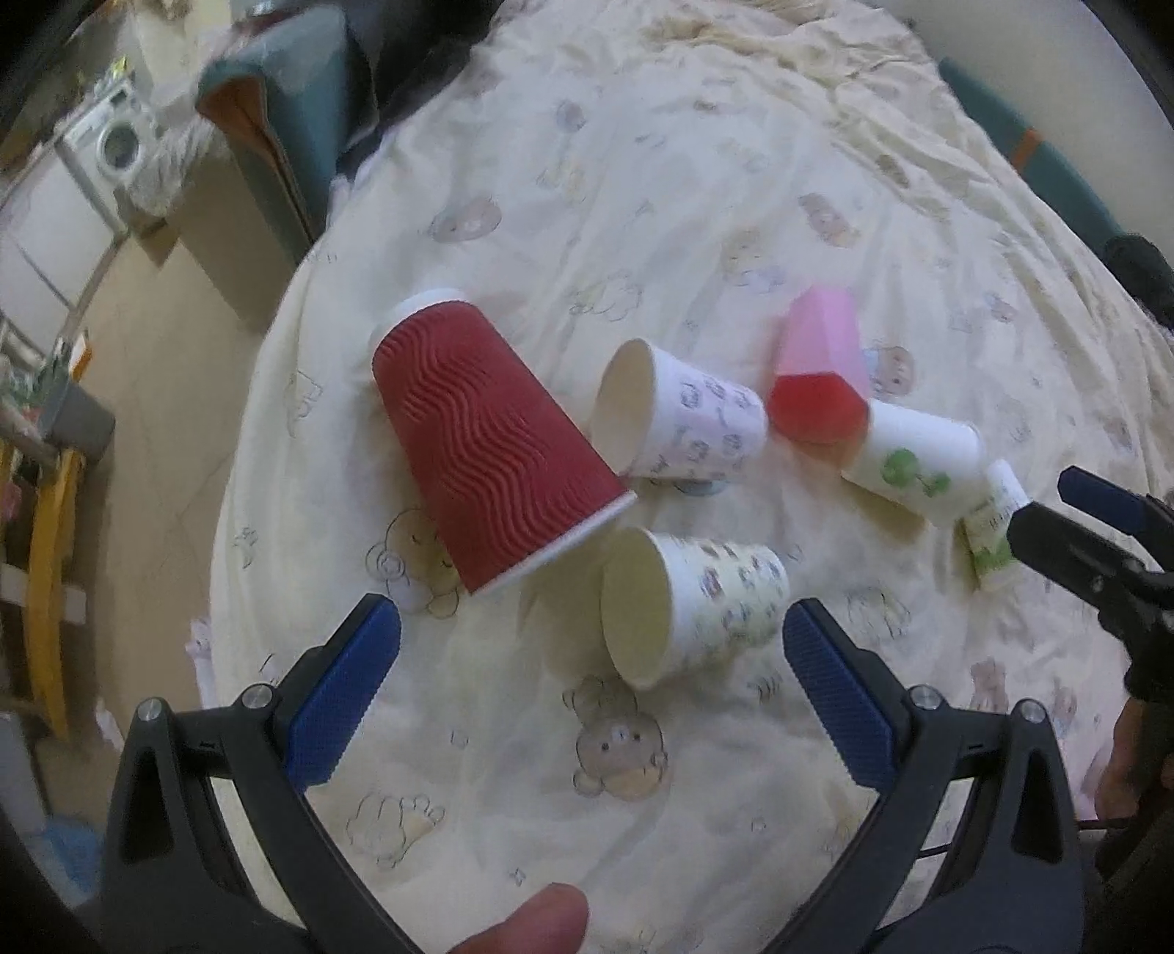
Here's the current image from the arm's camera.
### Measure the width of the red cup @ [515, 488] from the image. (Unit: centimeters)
That'd be about 6.8 centimeters.

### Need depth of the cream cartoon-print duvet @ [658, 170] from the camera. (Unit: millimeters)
About 342 millimeters from the camera.

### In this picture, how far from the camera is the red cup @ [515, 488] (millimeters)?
I'd say 164 millimeters.

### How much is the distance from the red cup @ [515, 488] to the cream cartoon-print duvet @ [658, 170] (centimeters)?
34.2 centimeters or so.

